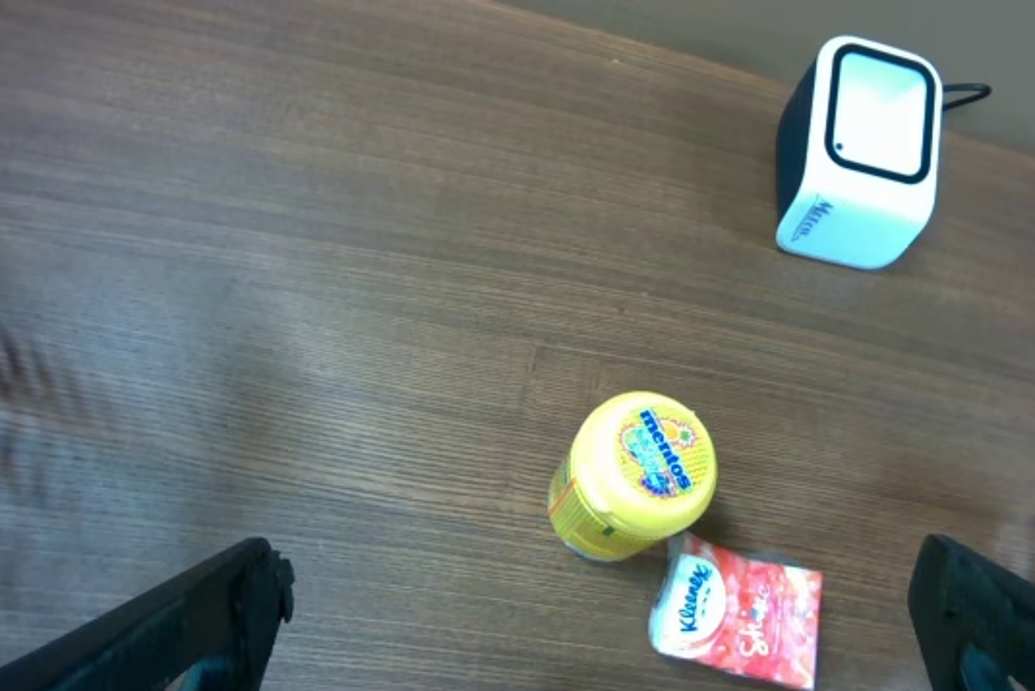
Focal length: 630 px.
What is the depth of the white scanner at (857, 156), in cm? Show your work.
Actual span ≈ 14.2 cm
Edge pixels: (849, 265), (866, 39)
Apparent span = √((866 - 849)² + (265 - 39)²) = 227 px
Depth = focal length × actual span / apparent span = 630 × 14.2 / 227 = 39.4 cm
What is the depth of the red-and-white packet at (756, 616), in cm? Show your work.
Actual span ≈ 7.3 cm
Edge pixels: (662, 590), (816, 634)
Apparent span = √((816 - 662)² + (634 - 590)²) = 160 px
Depth = focal length × actual span / apparent span = 630 × 7.3 / 160 = 28.7 cm
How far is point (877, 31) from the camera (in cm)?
47.3
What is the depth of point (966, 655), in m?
0.08
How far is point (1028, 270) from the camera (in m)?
0.47
